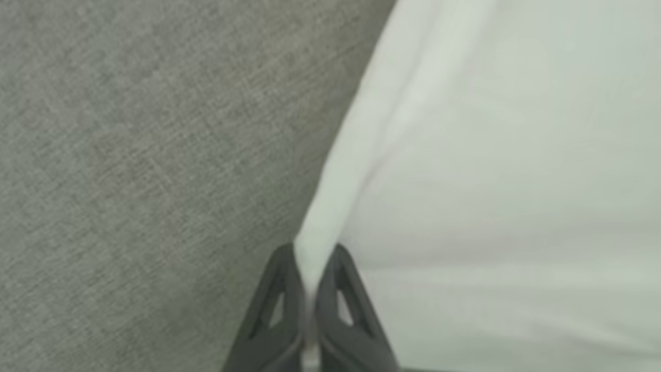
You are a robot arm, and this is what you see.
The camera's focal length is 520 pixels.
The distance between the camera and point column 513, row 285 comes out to 12.3 cm.
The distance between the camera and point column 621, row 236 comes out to 12.1 cm.
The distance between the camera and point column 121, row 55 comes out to 12.4 cm.
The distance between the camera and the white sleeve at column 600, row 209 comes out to 12.0 cm.
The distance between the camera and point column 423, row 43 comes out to 11.8 cm.
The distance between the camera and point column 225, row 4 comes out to 12.3 cm.
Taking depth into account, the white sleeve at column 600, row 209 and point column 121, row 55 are 11.7 cm apart.
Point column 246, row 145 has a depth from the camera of 12.5 cm.
